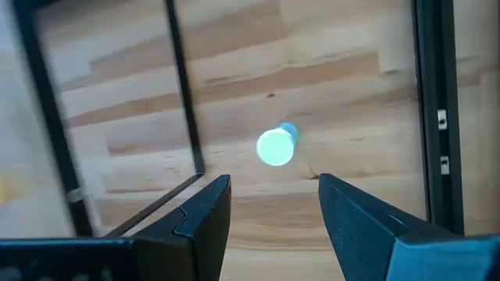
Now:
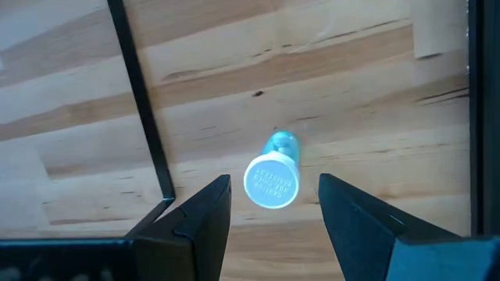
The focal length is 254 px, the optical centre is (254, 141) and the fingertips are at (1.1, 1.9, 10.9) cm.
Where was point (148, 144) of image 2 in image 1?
[189, 130]
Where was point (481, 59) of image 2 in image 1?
[421, 77]
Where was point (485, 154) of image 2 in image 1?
[428, 141]
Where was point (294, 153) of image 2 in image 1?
[294, 139]
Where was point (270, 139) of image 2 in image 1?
[278, 128]
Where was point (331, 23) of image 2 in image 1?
[323, 47]
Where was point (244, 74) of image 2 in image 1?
[261, 81]
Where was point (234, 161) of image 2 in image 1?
[252, 145]
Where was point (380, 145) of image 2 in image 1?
[357, 135]
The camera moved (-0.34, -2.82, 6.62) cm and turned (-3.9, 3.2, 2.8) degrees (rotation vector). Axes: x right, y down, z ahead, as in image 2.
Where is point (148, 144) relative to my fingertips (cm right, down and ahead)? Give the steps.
Match in image 1: (189, 130)
Lens distortion: small
Without the rotation = (189, 130) rotated by (3.9, -3.2, -2.8) degrees = (172, 116)
Parallax in y = 116 - 144 = -28 px
Pixels from centre = 116 - 141 = -25 px
Depth = (focal length * move down - pixels from centre * move ahead) / parallax = (254 * (-2.82) - (-25) * 6.62) / (-28) = (-716.28 - (-165.5)) / (-28) = -550.78 / (-28) = 19.7 cm
Right of the camera = (x - centre x) * depth / focal length = (148 - 254) * 19.7 / 254 = -8.2 cm
Down from the camera = (y - centre y) * depth / focal length = (144 - 141) * 19.7 / 254 = 0.2 cm
Offset = (right, down, depth) - fingertips = (-8.2, 0.2, 19.7) - (1.1, 1.9, 10.9) = (-9.3, -1.7, 8.8) cm
Between the fingers? no
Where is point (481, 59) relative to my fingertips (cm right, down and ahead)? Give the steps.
Match in image 1: (421, 77)
Lens distortion: small
Without the rotation = (421, 77) rotated by (3.9, -3.2, -2.8) degrees = (401, 53)
Parallax in x = 401 - 481 = -80 px
Pixels from centre = 401 - 254 = 147 px
Depth = (focal length * move right - pixels from centre * move ahead) / parallax = (254 * (-0.34) - 147 * 6.62) / (-80) = (-86.36 - 973.14) / (-80) = -1059.5 / (-80) = 13.2 cm
Right of the camera = (x - centre x) * depth / focal length = (481 - 254) * 13.2 / 254 = 11.8 cm
Down from the camera = (y - centre y) * depth / focal length = (59 - 141) * 13.2 / 254 = -4.3 cm
Offset = (right, down, depth) - fingertips = (11.8, -4.3, 13.2) - (1.1, 1.9, 10.9) = (10.7, -6.2, 2.3) cm
Between the fingers? no
